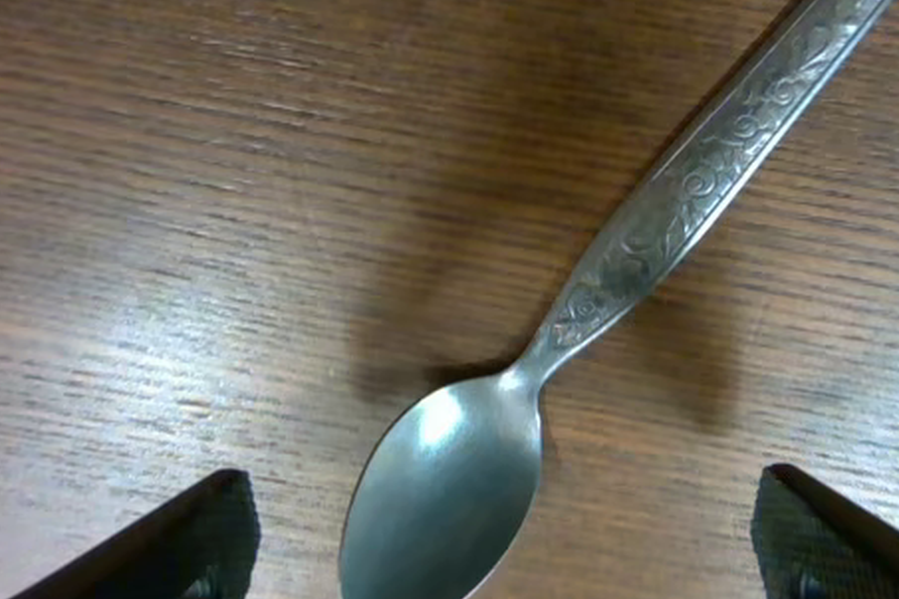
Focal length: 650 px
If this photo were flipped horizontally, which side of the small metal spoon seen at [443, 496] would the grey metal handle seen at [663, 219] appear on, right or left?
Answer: left
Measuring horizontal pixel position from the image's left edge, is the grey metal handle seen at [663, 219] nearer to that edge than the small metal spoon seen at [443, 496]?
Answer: no
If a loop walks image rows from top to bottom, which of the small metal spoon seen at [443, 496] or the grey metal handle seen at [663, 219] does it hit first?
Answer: the grey metal handle
